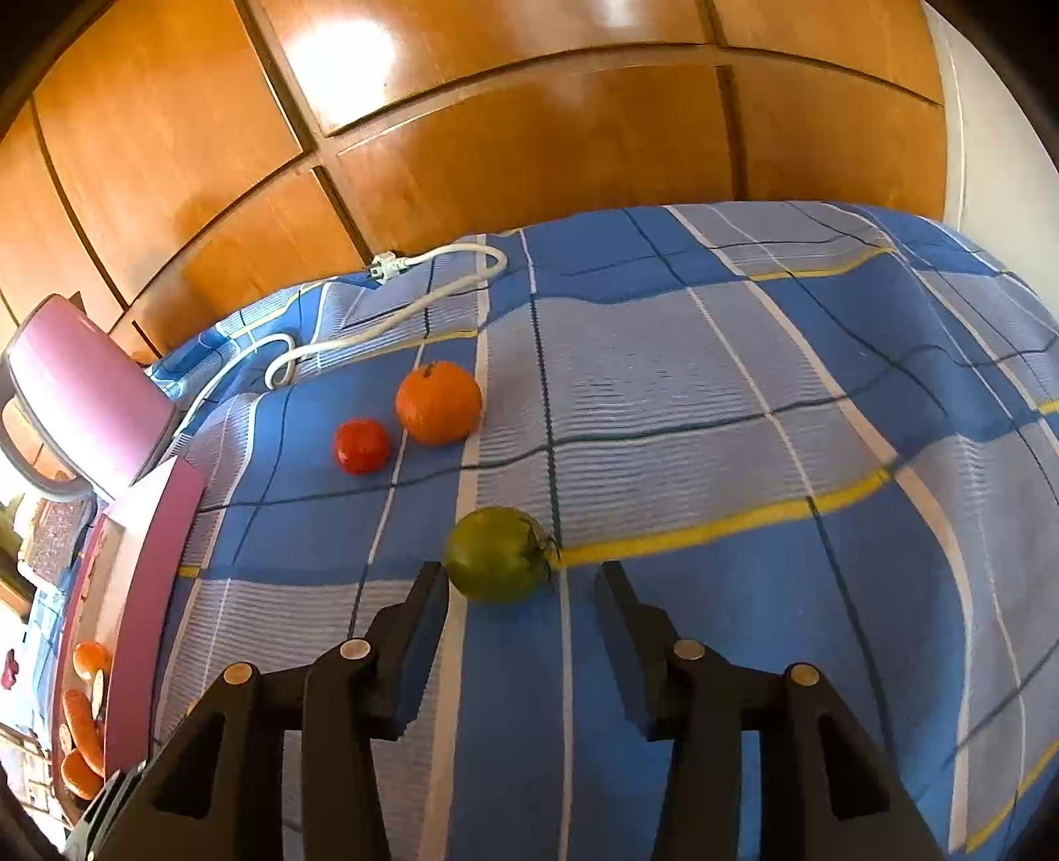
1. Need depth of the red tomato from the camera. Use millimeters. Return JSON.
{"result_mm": 182}
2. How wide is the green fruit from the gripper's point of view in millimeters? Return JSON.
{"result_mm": 34}
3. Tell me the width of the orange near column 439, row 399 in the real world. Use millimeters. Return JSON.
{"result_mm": 39}
